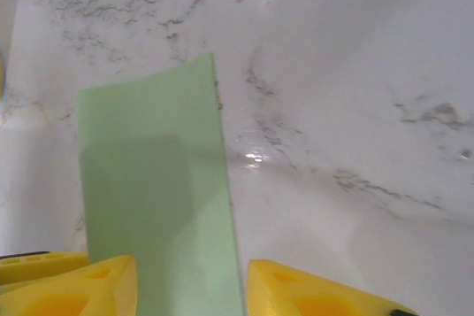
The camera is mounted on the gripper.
how much further does the gripper need to advance to be level with the paper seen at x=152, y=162
Give it in cm. Just the number.
8.8
The gripper needs to line up with the paper; what side-to-side move does that take in cm?
2.1 left
